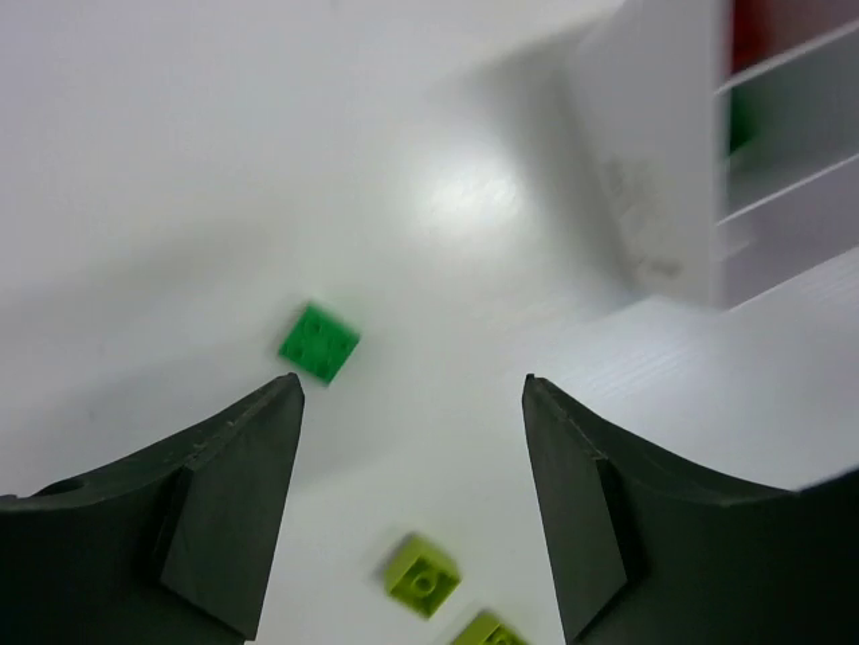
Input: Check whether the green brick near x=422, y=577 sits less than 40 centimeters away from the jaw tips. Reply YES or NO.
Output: YES
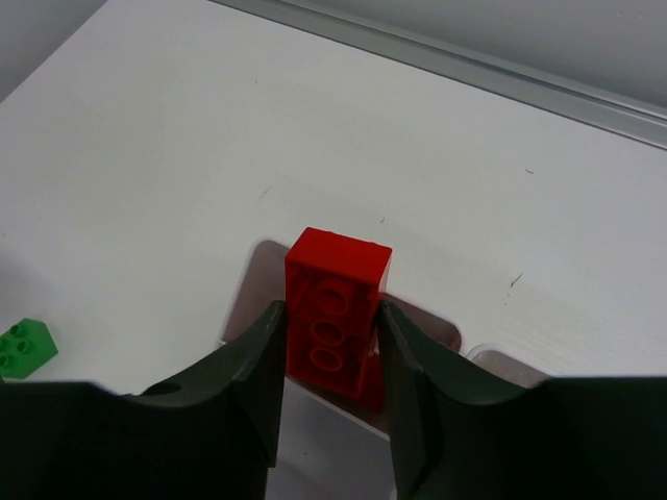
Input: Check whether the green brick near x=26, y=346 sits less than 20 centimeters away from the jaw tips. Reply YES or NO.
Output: NO
